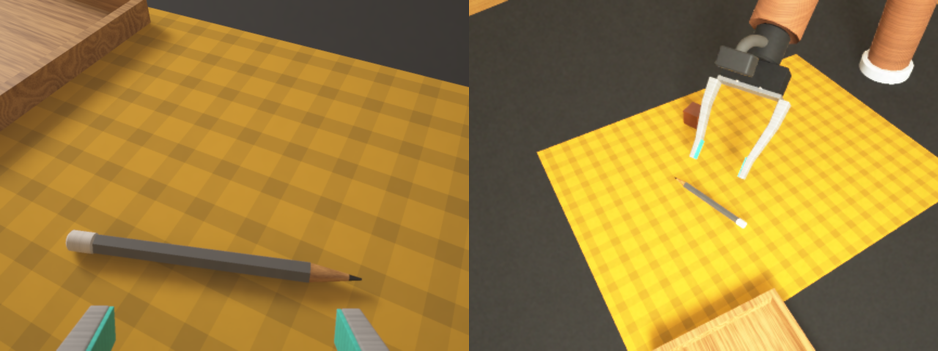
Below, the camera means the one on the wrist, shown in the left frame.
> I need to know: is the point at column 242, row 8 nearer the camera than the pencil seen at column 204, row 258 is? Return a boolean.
false
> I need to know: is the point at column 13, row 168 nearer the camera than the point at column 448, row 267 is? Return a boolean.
false
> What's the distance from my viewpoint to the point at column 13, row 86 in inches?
8.7 in
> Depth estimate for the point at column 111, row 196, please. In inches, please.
7.6 in
